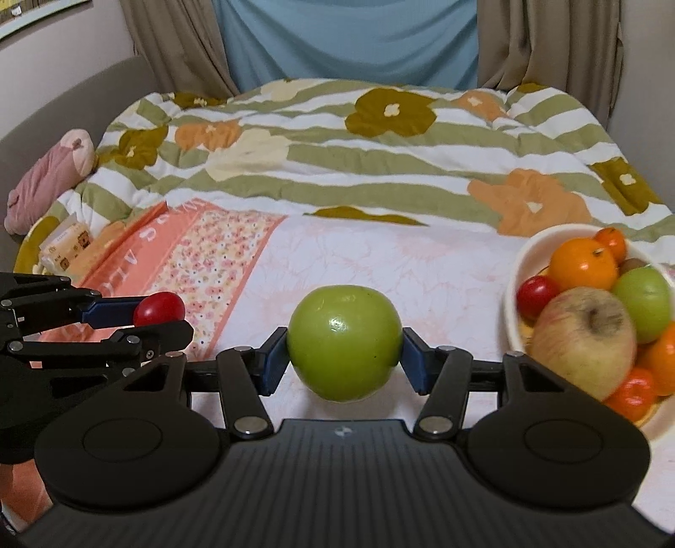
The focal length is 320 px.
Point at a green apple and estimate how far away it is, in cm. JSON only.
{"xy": [345, 331], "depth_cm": 11.5}
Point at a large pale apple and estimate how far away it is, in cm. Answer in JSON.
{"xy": [584, 331], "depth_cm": 12.7}
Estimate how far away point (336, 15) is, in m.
1.06
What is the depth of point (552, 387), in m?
0.07
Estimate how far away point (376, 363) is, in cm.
11.5
